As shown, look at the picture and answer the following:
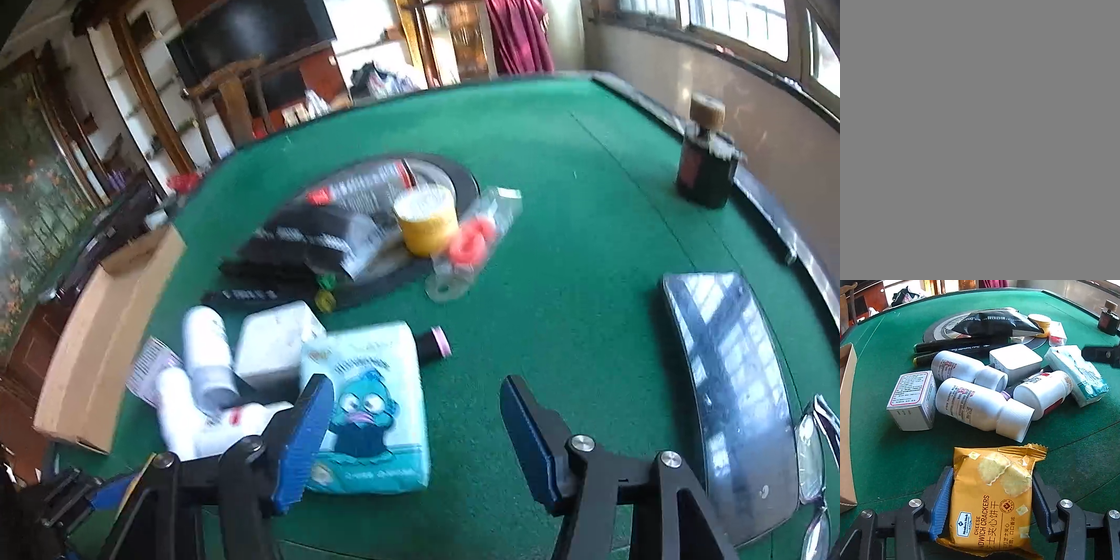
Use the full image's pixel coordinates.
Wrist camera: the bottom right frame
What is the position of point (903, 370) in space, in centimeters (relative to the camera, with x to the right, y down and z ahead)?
(-10.9, -7.1, 21.8)

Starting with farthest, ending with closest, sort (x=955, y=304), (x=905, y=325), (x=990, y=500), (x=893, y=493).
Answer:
(x=955, y=304), (x=905, y=325), (x=893, y=493), (x=990, y=500)

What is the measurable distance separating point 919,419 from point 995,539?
0.361 ft

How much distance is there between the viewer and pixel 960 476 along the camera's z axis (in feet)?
0.310

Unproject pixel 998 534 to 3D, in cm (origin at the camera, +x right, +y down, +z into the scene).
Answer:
(0.9, 6.0, 7.5)

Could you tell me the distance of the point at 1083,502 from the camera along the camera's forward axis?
0.344ft

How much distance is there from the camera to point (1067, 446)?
0.447 ft

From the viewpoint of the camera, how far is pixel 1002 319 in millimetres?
205

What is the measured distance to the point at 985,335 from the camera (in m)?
0.218

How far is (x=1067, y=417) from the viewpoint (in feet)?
0.509

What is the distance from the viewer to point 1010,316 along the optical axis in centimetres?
20.7

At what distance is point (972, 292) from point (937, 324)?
0.372 m

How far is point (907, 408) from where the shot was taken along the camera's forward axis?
12.9cm

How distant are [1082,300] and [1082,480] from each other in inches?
65.89

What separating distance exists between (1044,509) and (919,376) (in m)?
0.147

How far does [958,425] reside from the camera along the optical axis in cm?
15.6

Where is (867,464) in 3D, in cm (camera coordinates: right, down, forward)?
(-10.9, 4.1, 13.4)

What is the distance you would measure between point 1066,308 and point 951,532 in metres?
0.628

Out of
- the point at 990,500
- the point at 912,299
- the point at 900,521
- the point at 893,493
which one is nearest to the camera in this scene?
the point at 900,521

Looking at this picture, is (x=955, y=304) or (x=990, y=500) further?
(x=955, y=304)

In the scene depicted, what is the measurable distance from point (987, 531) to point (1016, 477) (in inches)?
1.34

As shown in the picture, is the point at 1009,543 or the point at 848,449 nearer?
the point at 1009,543

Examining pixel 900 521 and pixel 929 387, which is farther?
pixel 929 387
